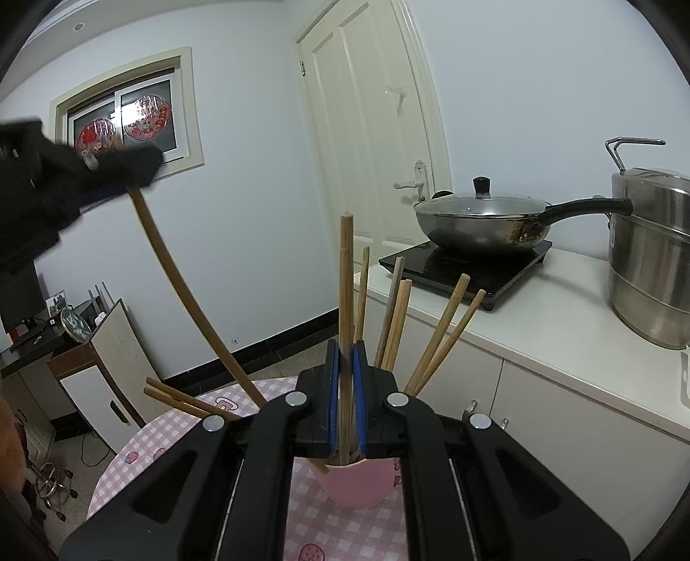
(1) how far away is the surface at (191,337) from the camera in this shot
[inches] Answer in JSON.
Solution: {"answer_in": 55.5}
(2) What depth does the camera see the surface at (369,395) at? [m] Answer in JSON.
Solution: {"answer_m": 0.084}
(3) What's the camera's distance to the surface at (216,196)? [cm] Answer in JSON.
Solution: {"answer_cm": 131.3}
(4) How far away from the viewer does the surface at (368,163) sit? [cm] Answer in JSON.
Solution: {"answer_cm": 113.2}
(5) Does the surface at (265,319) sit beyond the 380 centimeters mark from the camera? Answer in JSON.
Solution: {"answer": false}
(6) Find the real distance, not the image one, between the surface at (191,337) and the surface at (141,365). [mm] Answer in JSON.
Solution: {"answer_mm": 389}
